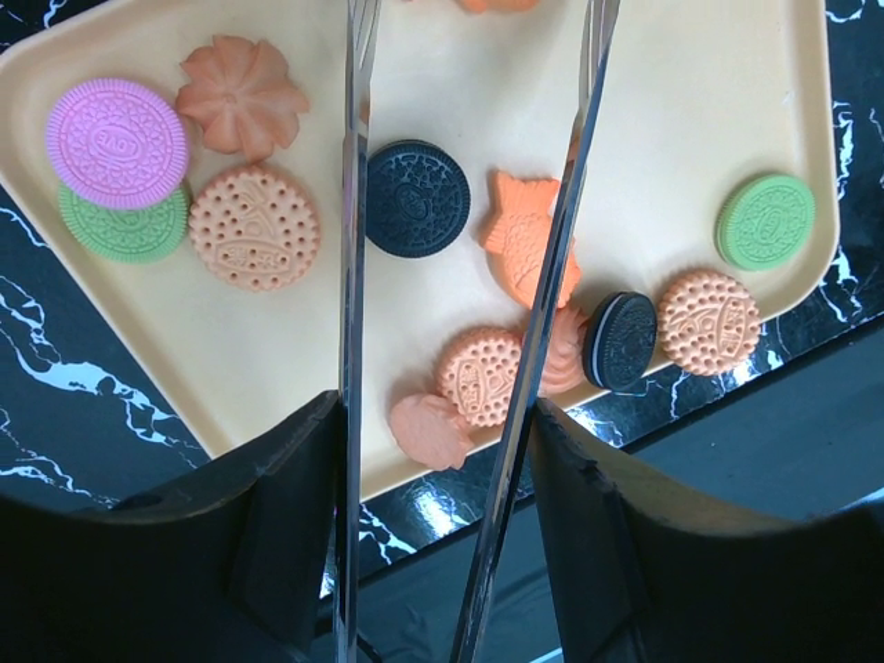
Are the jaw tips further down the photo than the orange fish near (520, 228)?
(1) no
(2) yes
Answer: (2) yes
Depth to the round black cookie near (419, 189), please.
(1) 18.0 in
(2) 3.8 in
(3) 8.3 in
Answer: (3) 8.3 in
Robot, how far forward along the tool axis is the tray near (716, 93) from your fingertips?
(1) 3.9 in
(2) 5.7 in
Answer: (2) 5.7 in
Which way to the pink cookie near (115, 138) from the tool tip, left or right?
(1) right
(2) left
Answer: (2) left
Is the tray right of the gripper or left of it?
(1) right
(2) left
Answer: (1) right
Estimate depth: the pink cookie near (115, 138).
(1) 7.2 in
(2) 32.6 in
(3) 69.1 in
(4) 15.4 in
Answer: (1) 7.2 in
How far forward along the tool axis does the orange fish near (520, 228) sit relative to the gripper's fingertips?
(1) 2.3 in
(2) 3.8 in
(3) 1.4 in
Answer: (2) 3.8 in
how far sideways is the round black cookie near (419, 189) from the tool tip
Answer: left by 0.3 in
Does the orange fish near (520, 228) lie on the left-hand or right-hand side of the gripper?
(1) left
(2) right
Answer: (2) right
